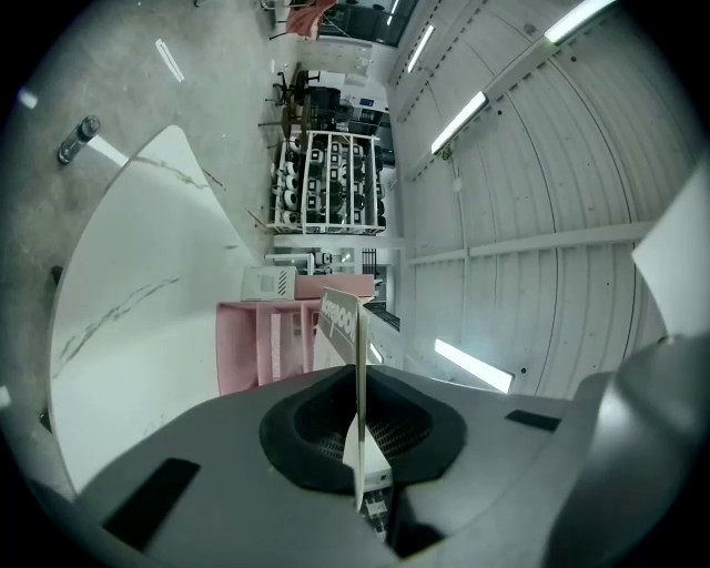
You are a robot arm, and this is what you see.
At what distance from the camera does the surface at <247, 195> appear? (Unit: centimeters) ~165.0 cm
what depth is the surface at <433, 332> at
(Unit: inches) ~109.2 in
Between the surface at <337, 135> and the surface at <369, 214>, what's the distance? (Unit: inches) ~69.5 in
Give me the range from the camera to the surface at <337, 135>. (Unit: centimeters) ~262.6 cm
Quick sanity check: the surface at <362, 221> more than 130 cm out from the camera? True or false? true
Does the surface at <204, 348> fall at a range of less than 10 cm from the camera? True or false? false
